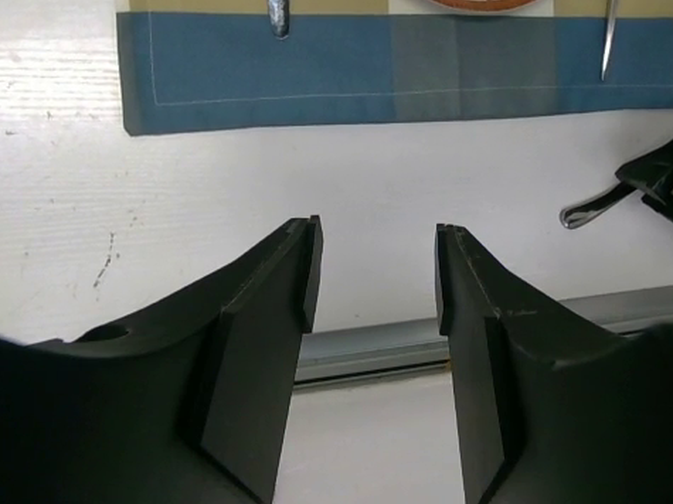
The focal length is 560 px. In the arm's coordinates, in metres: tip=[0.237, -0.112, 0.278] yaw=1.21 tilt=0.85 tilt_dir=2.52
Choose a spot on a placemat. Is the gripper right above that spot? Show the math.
Placemat: pixel (373, 53)
Going straight down, the gripper lands at: (285, 170)
Offset right in the image ≈ 0.063 m
Offset up in the image ≈ 0.087 m
Image right, in the arm's axes = (cos(yaw), sin(yaw)) = (cos(1.21), sin(1.21)) = (0.353, 0.936)
Image up, in the arm's axes = (-sin(yaw), cos(yaw)) = (-0.936, 0.353)
Move = offset right × image right + offset up × image up = 0.063 × (0.353, 0.936) + 0.087 × (-0.936, 0.353) = (-0.059, 0.090) m
New position = tip + move = (0.237, -0.112) + (-0.059, 0.090) = (0.178, -0.022) m
Length of the move = √((-0.059)² + 0.090²) = 0.108 m
Lined up (within 0.02 m)? 0.108 ≥ 0.02, so no
